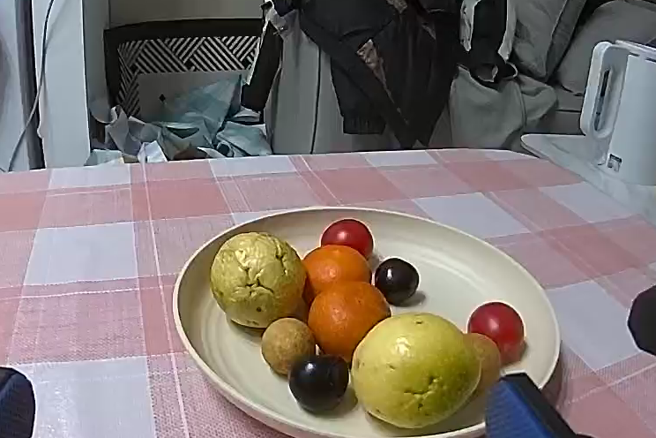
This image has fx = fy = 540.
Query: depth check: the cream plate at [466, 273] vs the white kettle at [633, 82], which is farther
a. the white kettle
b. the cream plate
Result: a.
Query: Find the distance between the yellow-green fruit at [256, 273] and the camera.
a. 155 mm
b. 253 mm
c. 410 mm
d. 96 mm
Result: b.
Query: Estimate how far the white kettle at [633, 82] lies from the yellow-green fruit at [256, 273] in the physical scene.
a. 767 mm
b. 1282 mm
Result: a.
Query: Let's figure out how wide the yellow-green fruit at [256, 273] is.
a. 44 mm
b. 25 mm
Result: a.
